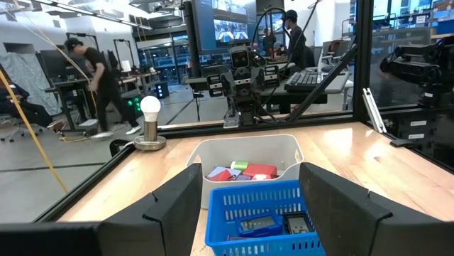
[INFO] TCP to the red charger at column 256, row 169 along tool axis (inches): 11.7
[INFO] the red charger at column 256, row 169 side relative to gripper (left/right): right
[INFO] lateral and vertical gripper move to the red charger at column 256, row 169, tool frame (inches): 1.7 to the right; 6.6 down
